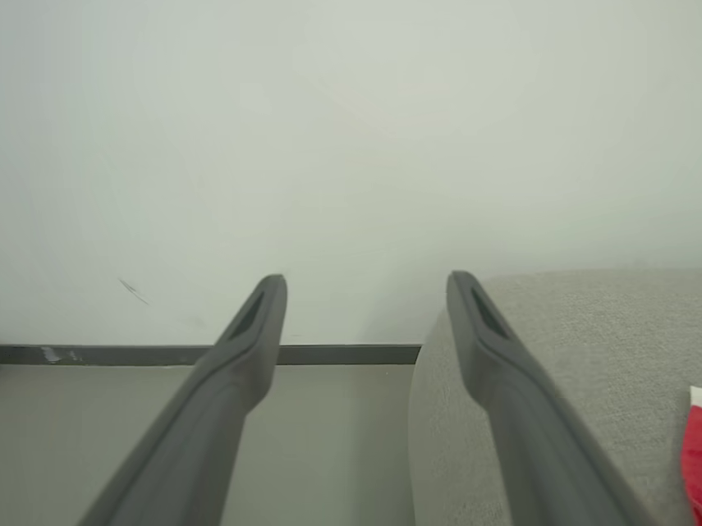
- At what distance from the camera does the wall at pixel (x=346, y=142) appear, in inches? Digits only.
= 21.5
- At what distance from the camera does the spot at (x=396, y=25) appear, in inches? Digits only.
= 18.6
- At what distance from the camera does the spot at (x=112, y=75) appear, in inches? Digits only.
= 19.9
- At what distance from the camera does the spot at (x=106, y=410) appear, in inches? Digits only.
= 26.1
